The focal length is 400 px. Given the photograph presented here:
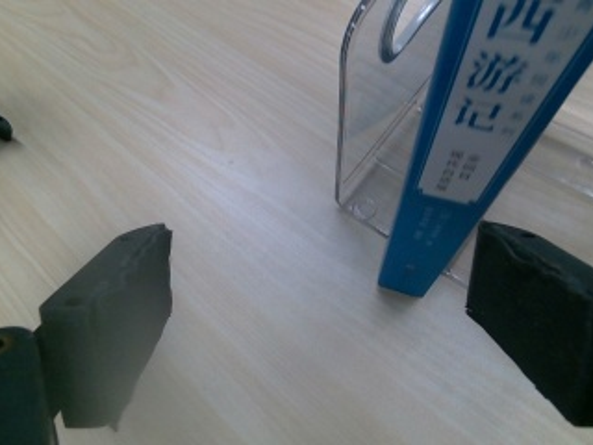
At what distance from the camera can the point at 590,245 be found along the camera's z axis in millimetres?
251

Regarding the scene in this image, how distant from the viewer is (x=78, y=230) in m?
0.291

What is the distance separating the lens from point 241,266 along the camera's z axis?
0.266 meters

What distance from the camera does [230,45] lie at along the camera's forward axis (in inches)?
14.03

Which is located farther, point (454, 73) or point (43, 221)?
point (43, 221)

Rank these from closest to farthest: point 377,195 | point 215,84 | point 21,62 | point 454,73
point 454,73, point 377,195, point 215,84, point 21,62

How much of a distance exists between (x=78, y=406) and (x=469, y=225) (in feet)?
0.431

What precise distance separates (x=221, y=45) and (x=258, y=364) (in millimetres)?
274

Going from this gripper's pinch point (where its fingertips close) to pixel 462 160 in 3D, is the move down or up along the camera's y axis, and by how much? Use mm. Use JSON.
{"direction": "up", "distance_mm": 24}

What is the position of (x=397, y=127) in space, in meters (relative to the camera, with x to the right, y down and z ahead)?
(0.075, -0.071, 0.301)

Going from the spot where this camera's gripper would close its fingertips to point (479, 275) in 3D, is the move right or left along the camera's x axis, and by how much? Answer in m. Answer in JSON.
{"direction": "right", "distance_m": 0.037}

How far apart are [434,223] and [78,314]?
12.7cm

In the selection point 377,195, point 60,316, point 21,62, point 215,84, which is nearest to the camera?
point 60,316

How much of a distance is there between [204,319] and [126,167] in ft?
0.460

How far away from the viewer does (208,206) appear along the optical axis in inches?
11.31

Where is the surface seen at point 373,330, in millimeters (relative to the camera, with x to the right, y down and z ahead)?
(46, 65, 241)

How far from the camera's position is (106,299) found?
0.220 ft

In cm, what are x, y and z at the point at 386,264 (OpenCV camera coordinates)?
(4.7, 2.2, 21.2)

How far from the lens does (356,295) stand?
25.1 centimetres

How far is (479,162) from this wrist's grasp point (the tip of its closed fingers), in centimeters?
5.1

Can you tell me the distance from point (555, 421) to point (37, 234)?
35.1 cm

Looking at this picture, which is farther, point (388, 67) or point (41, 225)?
point (41, 225)

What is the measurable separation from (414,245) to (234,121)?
0.641 ft

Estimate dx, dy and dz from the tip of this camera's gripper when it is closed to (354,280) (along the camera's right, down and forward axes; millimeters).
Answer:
(31, 30, 143)

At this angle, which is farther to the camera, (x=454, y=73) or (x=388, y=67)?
(x=388, y=67)

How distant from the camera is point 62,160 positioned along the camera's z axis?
0.320m

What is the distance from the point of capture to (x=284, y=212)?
0.280m
